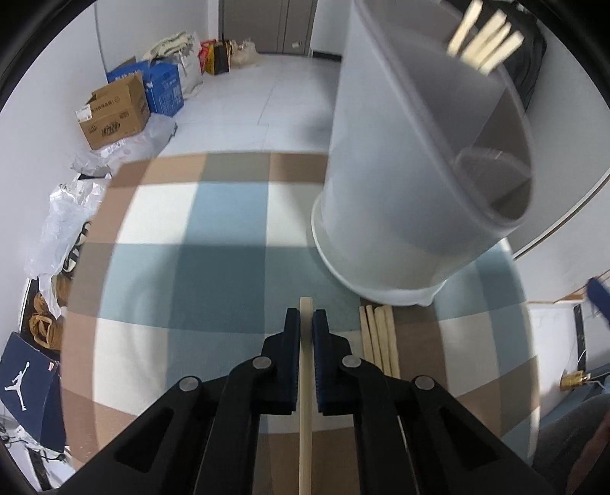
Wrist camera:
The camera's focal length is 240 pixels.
distance camera to pixel column 243, row 375: 7 cm
pixel column 315, row 438 camera distance: 11 cm
pixel column 197, row 384 z distance from camera: 6 cm
pixel column 399, row 361 vs pixel column 258, row 232 closest: pixel column 399, row 361
lens-to-pixel column 438, row 201 distance: 7 cm
pixel column 315, row 438 to pixel column 197, row 384 dist: 9 cm
pixel column 243, row 375 to pixel column 500, row 251 dist: 28 cm
